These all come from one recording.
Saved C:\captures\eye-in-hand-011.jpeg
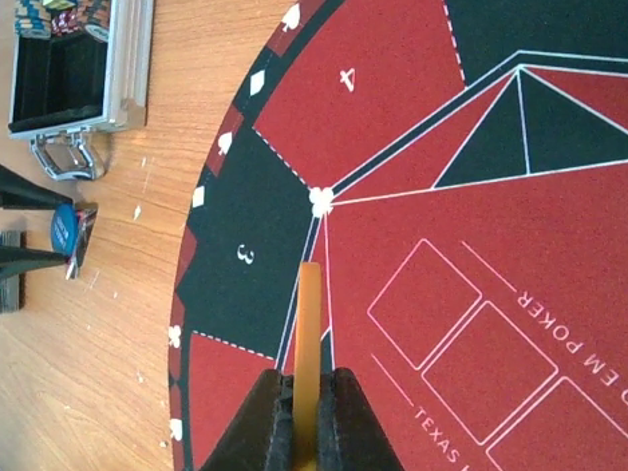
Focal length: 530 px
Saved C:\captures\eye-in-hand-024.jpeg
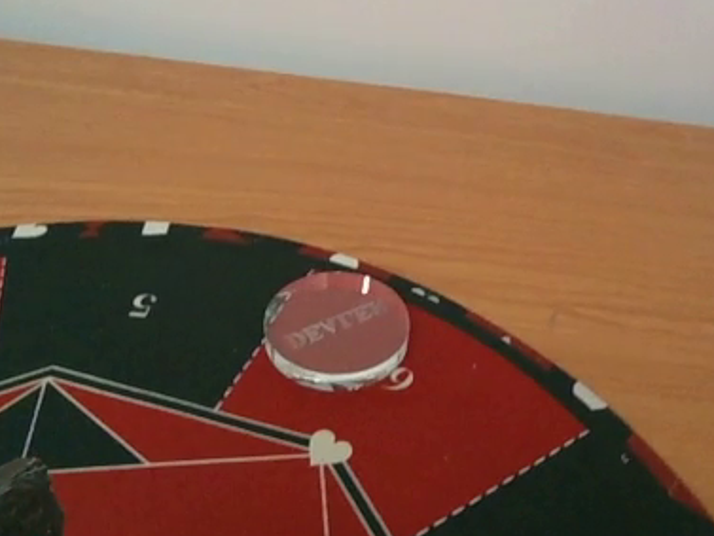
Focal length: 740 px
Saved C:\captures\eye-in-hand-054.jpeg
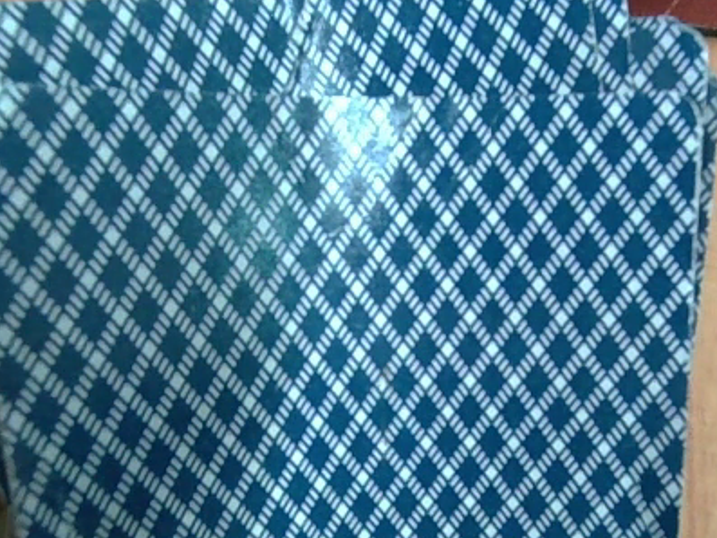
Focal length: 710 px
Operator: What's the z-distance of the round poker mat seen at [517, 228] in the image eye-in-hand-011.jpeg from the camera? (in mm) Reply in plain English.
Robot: It's roughly 199 millimeters from the lens.
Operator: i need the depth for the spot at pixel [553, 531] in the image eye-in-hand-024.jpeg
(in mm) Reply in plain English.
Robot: Roughly 248 millimeters from the viewpoint.
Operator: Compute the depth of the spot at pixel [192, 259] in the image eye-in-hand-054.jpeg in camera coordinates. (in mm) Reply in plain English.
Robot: Somewhere near 56 millimeters.
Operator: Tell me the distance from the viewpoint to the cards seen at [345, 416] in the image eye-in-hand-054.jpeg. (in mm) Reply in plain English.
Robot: Roughly 60 millimeters from the viewpoint.
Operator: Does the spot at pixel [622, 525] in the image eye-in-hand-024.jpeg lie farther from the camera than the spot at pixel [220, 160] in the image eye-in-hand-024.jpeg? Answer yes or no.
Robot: No.
